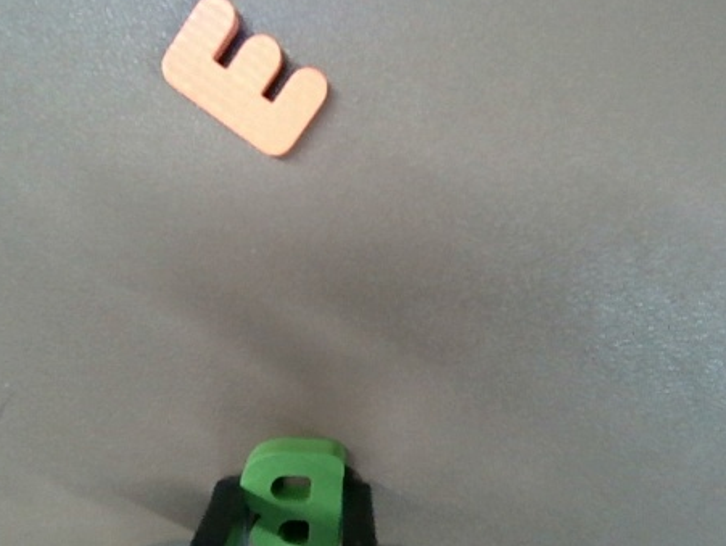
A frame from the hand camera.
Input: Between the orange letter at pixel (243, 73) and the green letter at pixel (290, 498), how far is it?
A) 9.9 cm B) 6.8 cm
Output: A
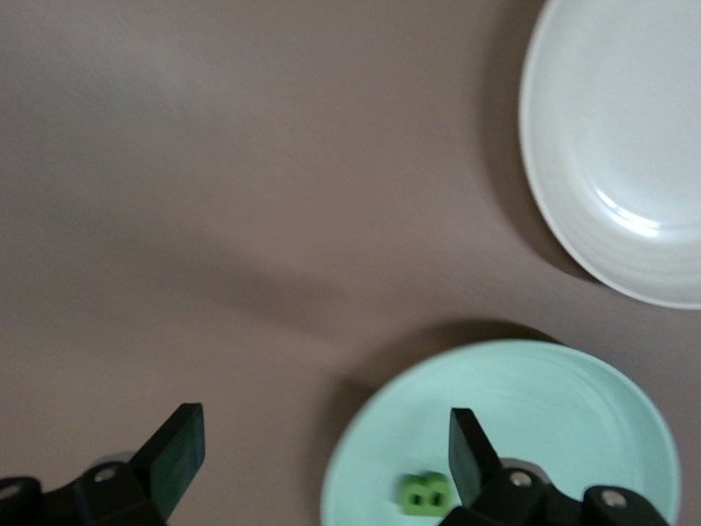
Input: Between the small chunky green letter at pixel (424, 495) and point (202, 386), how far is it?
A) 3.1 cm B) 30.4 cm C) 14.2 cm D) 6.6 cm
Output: C
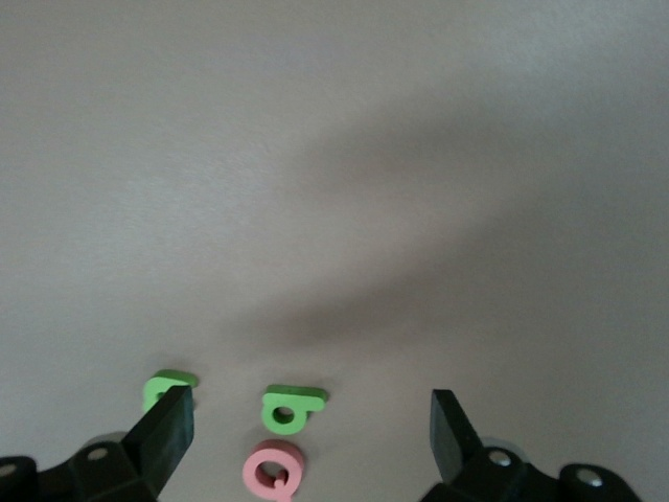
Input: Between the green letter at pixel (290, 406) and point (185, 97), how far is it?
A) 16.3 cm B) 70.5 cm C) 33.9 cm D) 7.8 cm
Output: A
